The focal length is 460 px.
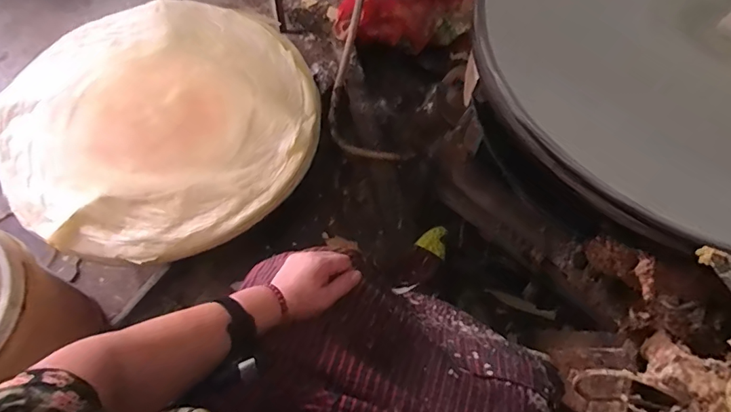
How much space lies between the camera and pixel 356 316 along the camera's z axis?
695mm

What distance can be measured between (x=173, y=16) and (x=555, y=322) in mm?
1295

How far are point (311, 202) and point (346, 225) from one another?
0.413 ft

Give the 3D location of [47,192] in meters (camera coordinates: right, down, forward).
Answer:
(-0.682, -0.031, 1.005)

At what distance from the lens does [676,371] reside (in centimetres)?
55.9

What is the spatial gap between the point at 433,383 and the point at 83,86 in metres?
1.057

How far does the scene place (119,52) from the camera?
1196mm

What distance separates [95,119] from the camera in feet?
3.628

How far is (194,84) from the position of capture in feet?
3.749

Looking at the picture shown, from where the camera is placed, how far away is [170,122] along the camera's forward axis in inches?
43.25

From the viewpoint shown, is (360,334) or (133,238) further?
(133,238)

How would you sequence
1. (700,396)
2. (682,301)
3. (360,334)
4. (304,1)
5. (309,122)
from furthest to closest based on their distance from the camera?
(304,1) → (309,122) → (682,301) → (360,334) → (700,396)

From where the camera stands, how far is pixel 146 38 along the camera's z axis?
1215mm

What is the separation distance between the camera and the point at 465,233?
125.5 cm

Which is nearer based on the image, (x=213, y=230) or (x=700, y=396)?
(x=700, y=396)

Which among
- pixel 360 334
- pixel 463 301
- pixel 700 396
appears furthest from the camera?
pixel 463 301

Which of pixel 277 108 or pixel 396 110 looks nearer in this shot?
pixel 277 108

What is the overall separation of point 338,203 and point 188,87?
51.3cm

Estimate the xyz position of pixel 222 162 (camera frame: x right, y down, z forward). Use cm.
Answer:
(-32.3, -9.9, 104.4)

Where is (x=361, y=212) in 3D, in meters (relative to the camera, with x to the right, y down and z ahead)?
(-0.011, 0.019, 1.412)

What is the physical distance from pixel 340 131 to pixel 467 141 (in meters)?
0.591

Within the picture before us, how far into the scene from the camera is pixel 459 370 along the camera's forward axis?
0.650 meters

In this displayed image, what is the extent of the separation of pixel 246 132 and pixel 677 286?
887 millimetres
